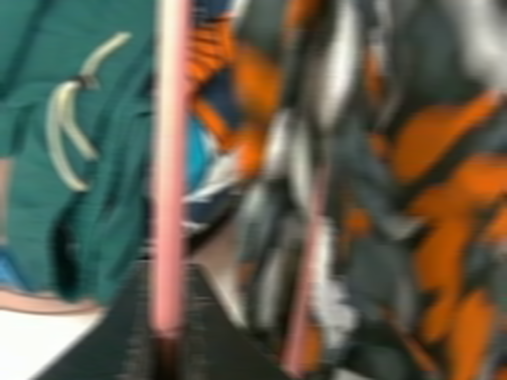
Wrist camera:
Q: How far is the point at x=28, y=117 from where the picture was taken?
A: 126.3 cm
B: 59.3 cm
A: B: 59.3 cm
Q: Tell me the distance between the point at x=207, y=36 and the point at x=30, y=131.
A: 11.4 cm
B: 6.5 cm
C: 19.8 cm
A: C: 19.8 cm
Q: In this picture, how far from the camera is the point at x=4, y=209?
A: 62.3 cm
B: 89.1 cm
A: A: 62.3 cm
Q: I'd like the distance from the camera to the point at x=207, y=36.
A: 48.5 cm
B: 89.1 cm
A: A: 48.5 cm
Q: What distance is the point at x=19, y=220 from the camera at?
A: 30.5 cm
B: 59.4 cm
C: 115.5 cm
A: B: 59.4 cm
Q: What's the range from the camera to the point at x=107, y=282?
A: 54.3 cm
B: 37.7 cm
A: A: 54.3 cm
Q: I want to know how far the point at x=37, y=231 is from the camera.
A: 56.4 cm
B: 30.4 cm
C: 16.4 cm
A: A: 56.4 cm
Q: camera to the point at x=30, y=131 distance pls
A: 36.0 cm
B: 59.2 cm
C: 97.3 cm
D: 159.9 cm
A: B: 59.2 cm
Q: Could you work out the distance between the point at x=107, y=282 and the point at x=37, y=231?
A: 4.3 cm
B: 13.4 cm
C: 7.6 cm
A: C: 7.6 cm
